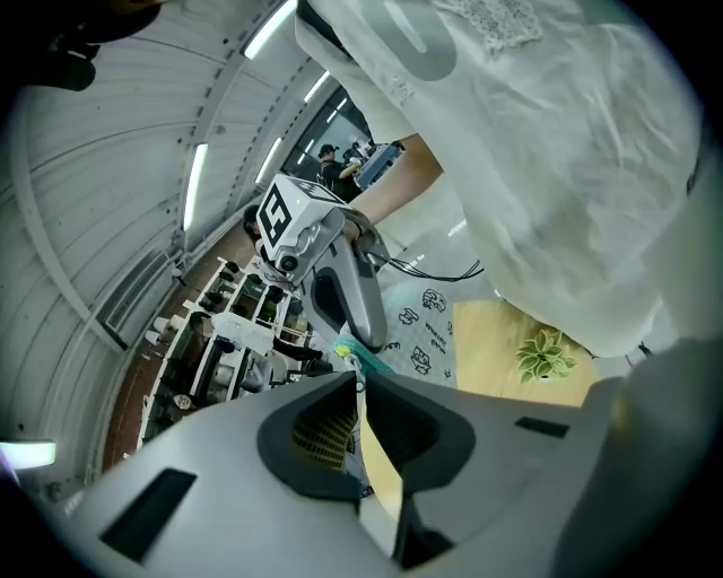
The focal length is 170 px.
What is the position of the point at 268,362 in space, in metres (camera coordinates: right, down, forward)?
(-1.234, 0.995, 2.041)

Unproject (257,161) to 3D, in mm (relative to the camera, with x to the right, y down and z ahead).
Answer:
(-2455, -3067, 3142)

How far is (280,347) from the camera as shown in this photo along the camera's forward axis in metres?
1.762

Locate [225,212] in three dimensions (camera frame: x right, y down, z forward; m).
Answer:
(-3.401, -1.955, 3.442)

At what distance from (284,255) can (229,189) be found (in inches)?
183.05

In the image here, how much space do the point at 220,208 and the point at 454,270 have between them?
15.649 ft

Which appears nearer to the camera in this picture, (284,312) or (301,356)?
(301,356)

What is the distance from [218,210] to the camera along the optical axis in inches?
120.11

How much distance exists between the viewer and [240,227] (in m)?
3.745

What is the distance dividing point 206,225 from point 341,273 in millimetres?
4463

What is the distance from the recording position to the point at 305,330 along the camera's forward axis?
2.949 meters

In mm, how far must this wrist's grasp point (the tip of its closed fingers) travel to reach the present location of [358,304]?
48

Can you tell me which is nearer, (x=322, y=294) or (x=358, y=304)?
(x=358, y=304)

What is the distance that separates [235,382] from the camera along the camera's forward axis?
1693 mm

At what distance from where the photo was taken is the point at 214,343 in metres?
1.713

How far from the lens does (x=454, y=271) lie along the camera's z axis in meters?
1.515

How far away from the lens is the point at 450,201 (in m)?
1.979

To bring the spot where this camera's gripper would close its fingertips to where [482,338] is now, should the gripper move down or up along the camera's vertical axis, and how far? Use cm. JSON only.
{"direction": "down", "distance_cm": 8.5}

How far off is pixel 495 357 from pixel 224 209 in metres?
5.173

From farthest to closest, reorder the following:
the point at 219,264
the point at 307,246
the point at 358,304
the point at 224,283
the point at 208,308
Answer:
the point at 219,264 → the point at 224,283 → the point at 208,308 → the point at 307,246 → the point at 358,304

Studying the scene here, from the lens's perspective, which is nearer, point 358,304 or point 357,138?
point 358,304

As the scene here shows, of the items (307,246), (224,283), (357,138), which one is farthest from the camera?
(357,138)

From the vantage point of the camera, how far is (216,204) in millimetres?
2828

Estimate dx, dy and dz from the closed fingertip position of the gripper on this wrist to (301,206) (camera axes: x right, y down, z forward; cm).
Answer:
(-6.1, -12.9, 3.0)

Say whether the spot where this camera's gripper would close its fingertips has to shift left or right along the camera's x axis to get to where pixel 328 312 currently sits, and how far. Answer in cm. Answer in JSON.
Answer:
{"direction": "left", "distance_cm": 3.8}

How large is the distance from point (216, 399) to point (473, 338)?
101.20 inches

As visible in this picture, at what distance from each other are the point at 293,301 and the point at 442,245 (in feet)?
9.134
